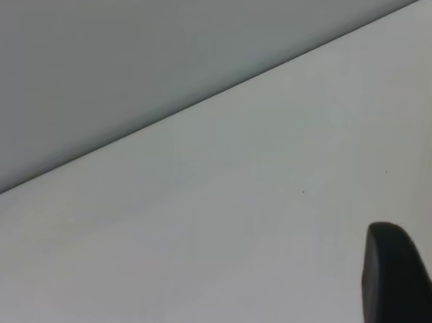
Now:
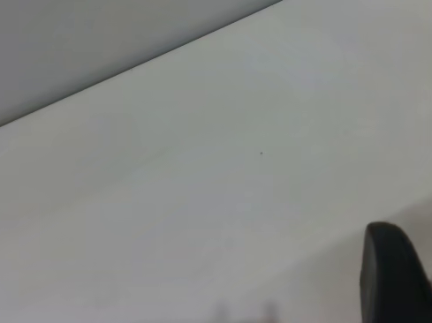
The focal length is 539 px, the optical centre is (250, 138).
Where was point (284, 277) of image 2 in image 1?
[327, 317]
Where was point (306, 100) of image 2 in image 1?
[347, 141]
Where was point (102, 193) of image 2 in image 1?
[151, 231]
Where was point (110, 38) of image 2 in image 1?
[161, 84]
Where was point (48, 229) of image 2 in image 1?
[101, 264]
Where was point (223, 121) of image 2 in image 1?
[266, 162]
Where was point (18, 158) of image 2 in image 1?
[75, 197]
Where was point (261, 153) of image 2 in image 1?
[303, 193]
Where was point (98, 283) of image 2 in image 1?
[148, 318]
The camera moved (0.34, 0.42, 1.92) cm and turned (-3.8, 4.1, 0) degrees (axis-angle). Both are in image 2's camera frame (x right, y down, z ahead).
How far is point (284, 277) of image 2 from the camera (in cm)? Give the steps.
In image 1: (327, 317)
Lens distortion: small
With the camera's turn undone = (327, 317) rotated by (3.8, -4.1, 0) degrees = (287, 277)
Shift in x = 287 - 284 = 3 px, too small to triangulate
Depth by eye ≈ 40.7 cm
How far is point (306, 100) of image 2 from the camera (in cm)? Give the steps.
In image 1: (347, 141)
Lens distortion: small
With the camera's turn undone = (347, 141) rotated by (3.8, -4.1, 0) degrees = (308, 105)
Shift in y = 105 - 100 = 5 px, too small to triangulate
Depth by eye ≈ 47.7 cm
